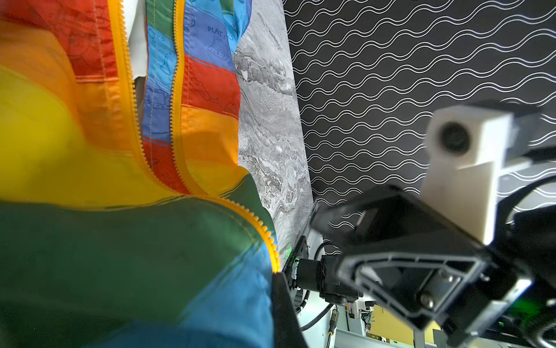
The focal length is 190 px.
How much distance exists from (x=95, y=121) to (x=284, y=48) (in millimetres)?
543

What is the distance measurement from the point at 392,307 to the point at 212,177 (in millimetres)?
170

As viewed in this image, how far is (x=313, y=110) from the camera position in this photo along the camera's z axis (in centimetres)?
63.4

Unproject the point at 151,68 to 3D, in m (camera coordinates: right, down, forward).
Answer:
(-0.103, -0.076, 0.163)

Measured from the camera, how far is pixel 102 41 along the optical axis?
13.4 cm

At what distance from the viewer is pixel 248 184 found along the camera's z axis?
0.559 feet

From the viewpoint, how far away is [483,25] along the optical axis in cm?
42.8

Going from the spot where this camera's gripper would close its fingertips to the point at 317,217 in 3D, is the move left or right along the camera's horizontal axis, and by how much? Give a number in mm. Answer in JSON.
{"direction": "right", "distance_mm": 36}

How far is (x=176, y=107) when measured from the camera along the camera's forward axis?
185 mm

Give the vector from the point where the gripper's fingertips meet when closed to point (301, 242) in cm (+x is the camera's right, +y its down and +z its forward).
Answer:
(7.8, 15.0, 44.2)

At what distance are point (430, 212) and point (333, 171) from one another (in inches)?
21.25

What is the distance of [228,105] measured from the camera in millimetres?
232

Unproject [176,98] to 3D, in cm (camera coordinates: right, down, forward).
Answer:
(-9.3, -5.9, 18.5)

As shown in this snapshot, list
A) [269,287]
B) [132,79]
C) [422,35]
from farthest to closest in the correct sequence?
1. [422,35]
2. [132,79]
3. [269,287]

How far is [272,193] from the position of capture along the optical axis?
424 mm

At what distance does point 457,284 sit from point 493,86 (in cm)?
58.4

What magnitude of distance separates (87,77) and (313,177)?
651 millimetres

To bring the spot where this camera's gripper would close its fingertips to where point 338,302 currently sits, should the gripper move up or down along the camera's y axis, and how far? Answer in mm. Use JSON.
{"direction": "down", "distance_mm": 214}

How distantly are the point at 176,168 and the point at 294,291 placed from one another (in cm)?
42.5

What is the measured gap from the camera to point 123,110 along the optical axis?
0.453ft

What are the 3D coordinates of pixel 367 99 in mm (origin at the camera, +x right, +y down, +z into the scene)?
(276, -177, 565)

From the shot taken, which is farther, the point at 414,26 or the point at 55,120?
the point at 414,26

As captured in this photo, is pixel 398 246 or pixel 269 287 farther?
pixel 398 246

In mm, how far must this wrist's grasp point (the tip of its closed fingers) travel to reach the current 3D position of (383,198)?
116

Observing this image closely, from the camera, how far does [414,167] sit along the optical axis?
1.876 ft

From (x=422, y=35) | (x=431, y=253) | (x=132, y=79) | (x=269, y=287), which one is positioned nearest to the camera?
(x=269, y=287)

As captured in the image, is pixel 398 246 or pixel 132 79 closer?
pixel 398 246
